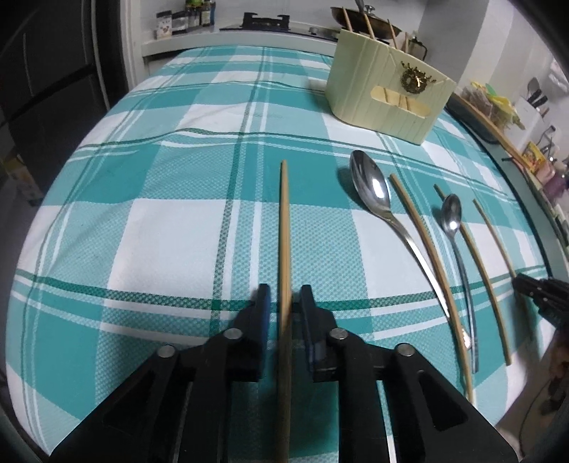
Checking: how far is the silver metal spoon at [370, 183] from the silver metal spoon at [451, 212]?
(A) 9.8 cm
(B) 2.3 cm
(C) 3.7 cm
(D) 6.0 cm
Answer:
A
